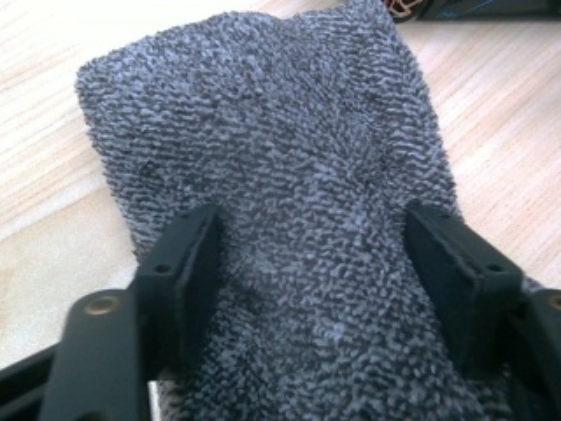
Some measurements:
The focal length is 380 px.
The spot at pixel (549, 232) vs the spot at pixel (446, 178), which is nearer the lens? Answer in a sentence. The spot at pixel (549, 232) and the spot at pixel (446, 178) differ in depth, and the closer of them is the spot at pixel (446, 178).
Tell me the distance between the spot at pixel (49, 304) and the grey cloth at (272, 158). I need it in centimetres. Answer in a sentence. As the crow flies, the spot at pixel (49, 304) to the grey cloth at (272, 158) is 8.1 cm.
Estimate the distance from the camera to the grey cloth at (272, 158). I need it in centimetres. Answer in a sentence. Looking through the camera, the grey cloth at (272, 158) is about 8.7 cm away.
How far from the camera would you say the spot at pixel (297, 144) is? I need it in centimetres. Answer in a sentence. The spot at pixel (297, 144) is at a depth of 8.9 cm.
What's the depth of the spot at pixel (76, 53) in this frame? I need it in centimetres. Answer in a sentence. Looking through the camera, the spot at pixel (76, 53) is about 15.0 cm away.
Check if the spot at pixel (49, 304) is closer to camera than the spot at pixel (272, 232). nope
